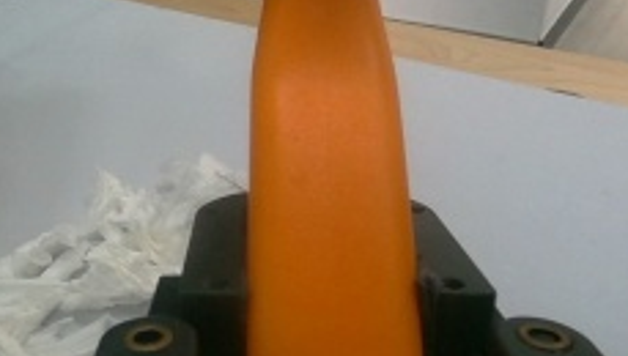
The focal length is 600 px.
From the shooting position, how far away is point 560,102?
0.378 m

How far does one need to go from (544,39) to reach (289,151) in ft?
5.973

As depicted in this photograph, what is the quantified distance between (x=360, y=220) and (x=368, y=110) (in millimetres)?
18

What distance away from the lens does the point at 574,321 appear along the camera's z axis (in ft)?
0.801

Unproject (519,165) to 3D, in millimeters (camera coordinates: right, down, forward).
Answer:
(108, -6, 329)

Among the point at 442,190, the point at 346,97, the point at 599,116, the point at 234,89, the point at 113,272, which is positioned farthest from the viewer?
the point at 234,89

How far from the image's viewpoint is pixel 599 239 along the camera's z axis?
28.1 cm

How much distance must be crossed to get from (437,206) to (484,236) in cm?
2.9

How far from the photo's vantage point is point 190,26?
19.94 inches

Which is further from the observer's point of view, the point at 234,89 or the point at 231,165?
the point at 234,89

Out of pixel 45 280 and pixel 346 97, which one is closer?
pixel 346 97

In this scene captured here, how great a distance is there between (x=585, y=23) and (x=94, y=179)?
190.6 centimetres

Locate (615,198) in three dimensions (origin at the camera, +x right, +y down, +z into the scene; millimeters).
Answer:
(145, 11, 304)

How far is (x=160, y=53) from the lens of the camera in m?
0.468

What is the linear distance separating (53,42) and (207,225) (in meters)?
0.464

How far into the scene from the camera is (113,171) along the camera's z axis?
13.48 inches

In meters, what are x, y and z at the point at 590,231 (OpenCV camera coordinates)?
(0.126, 0.025, 0.286)

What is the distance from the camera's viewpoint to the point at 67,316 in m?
0.237

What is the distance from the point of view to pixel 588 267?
0.878 ft

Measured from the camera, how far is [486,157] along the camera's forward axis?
0.337m

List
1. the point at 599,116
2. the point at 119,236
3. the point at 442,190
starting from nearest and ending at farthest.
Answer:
the point at 119,236 → the point at 442,190 → the point at 599,116

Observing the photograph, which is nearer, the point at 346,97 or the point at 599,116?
the point at 346,97

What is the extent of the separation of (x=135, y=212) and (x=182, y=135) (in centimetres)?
9.7
